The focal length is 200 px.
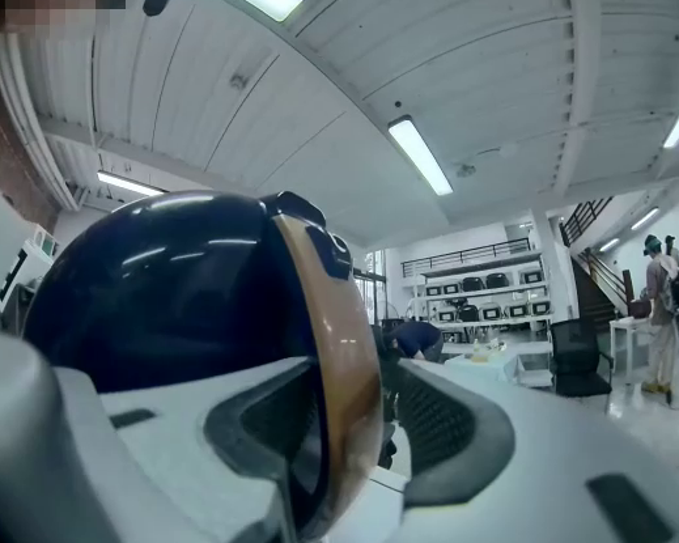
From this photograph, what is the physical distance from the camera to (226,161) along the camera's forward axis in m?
1.985

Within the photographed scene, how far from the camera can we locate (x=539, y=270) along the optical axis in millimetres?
1816

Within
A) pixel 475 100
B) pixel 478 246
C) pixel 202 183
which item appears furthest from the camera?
pixel 478 246

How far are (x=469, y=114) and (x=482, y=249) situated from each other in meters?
7.105

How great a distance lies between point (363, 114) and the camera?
123.6cm

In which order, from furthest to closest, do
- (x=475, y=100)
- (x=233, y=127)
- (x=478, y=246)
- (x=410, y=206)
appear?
(x=478, y=246), (x=410, y=206), (x=233, y=127), (x=475, y=100)

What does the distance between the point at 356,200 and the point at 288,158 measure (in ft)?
3.761

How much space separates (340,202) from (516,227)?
307.69 inches

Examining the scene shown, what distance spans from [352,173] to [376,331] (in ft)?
6.275

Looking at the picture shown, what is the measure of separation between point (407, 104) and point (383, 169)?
84.4cm

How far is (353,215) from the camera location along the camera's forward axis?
3.171m

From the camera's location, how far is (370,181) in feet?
7.609

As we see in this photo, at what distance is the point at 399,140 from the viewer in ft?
4.348

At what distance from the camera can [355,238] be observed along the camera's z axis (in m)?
4.061

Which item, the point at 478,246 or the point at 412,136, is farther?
the point at 478,246

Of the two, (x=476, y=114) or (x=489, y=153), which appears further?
(x=489, y=153)

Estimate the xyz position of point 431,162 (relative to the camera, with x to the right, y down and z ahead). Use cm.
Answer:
(81.0, -98.1, 151.3)

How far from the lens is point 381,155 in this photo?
1.884 m

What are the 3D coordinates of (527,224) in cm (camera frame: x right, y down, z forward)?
(735.1, -181.7, 564.2)

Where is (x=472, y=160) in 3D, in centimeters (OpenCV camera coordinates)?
(152.5, -129.4, 178.7)

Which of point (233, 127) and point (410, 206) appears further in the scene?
point (410, 206)

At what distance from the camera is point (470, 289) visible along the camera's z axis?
7.977 feet

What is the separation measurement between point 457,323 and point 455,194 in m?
1.885
